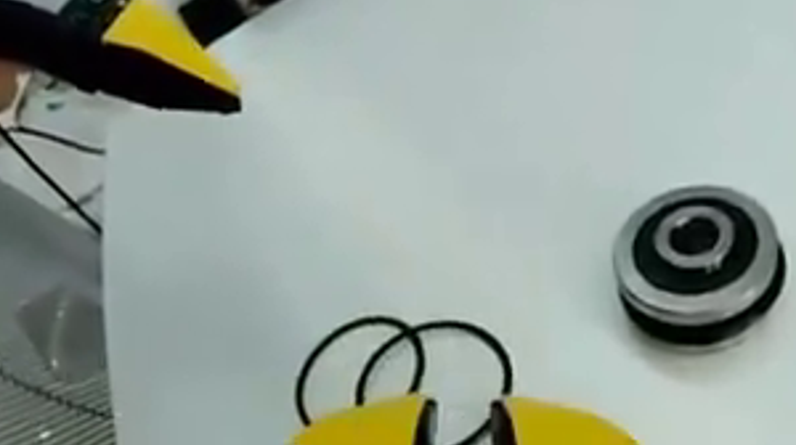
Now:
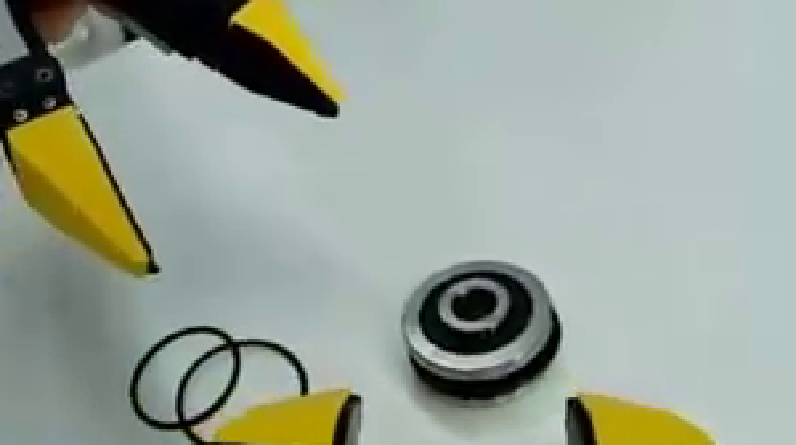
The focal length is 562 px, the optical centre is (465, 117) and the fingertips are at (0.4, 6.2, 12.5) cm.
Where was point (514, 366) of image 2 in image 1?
[742, 304]
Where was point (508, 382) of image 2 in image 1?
[735, 323]
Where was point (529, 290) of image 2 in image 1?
[752, 216]
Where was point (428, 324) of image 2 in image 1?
[644, 263]
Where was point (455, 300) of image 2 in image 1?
[672, 233]
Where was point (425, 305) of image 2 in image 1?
[639, 243]
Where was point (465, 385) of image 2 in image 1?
[689, 329]
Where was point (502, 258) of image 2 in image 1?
[714, 183]
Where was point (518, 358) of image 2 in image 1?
[746, 296]
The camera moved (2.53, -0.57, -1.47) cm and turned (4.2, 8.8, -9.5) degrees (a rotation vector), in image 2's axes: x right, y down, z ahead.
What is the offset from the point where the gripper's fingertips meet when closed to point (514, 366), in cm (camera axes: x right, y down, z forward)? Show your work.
Same point in image 1: (742, 304)
Lens distortion: too large to triangulate
Depth ≈ 13.4 cm
Right of the camera ≈ 1.3 cm
Down from the camera ≈ 6.4 cm
From the fingertips = (right, down, depth) - fingertips = (1.3, 6.4, 13.4) - (0.4, 6.2, 12.5) = (0.9, 0.2, 0.9) cm
Is that point where the fingertips would close? maybe
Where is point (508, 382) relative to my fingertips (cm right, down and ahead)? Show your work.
Same point in image 1: (735, 323)
Lens distortion: too large to triangulate
Depth ≈ 13.5 cm
Right of the camera ≈ 1.1 cm
Down from the camera ≈ 6.9 cm
From the fingertips = (right, down, depth) - fingertips = (1.1, 6.9, 13.5) - (0.4, 6.2, 12.5) = (0.7, 0.7, 1.0) cm
Is that point where the fingertips would close? maybe
